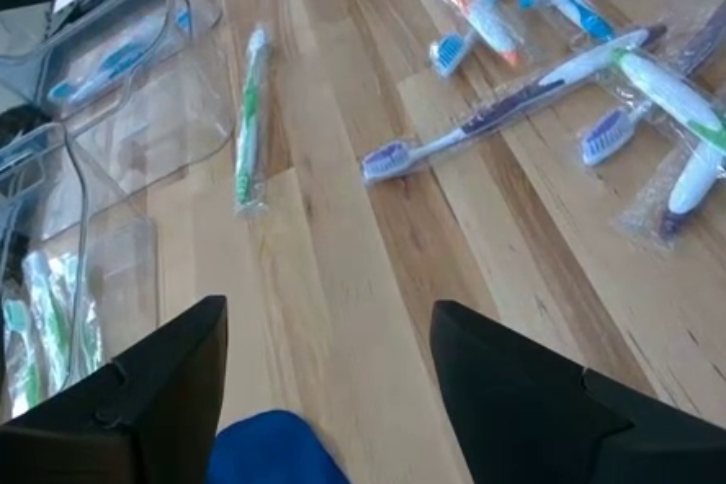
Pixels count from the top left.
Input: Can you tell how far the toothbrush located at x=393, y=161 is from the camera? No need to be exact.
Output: 335 millimetres.
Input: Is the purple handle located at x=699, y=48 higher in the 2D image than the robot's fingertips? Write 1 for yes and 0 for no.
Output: 1.
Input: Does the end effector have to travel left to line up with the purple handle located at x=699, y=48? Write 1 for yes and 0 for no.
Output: 0
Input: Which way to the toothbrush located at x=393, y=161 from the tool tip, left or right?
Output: Right.
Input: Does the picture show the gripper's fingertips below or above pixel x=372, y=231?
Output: Below.
